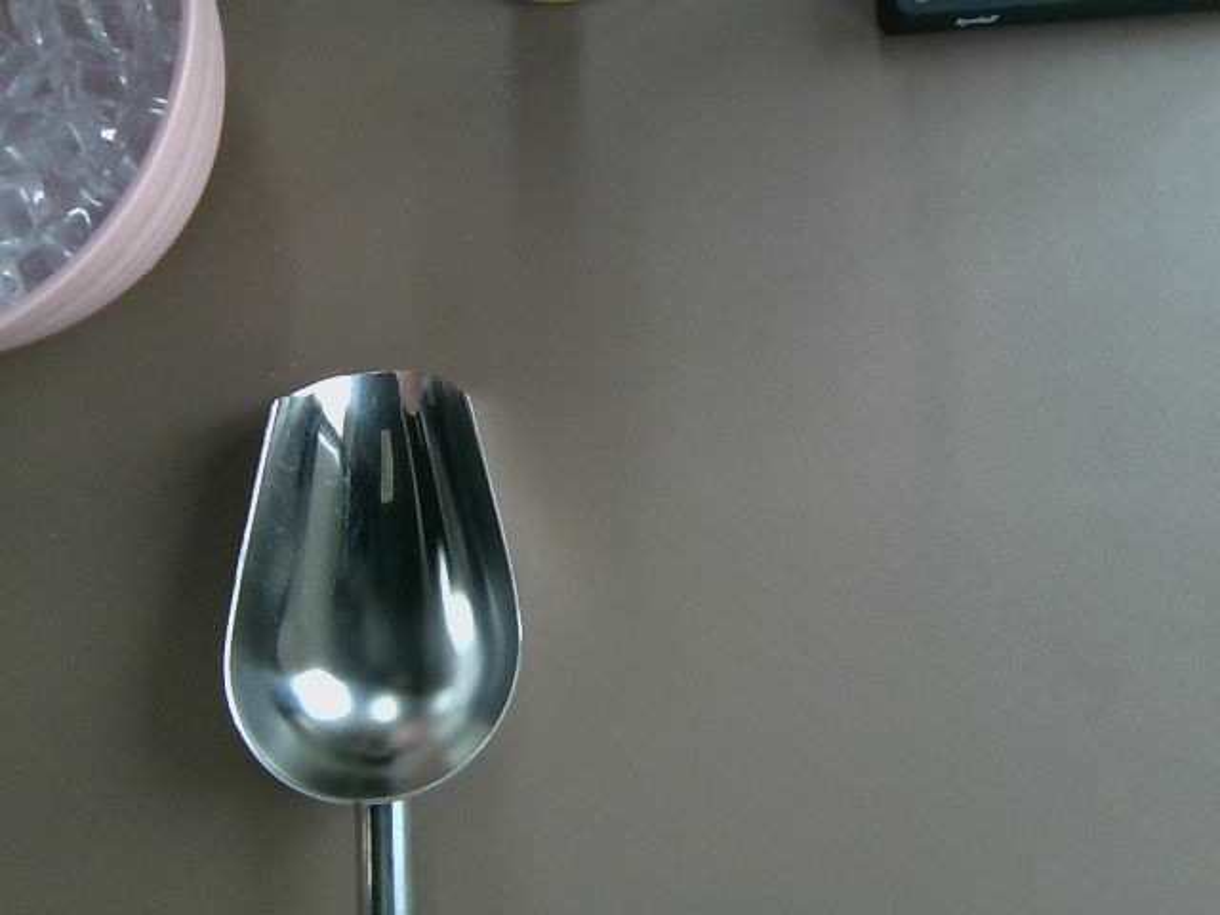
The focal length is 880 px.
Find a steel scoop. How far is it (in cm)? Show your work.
Position in the image: (372, 574)
Endpoints: (345, 803), (420, 375)
Size in pixels = sqrt((420 - 345)^2 + (803 - 375)^2) = 435 px
Physical size: about 14.4 cm
Distance = focal length * physical size / size in pixels = 880 * 14.4 / 435 = 29.1 cm
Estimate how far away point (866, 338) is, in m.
0.330
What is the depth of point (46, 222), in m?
0.277
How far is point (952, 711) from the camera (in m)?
0.329
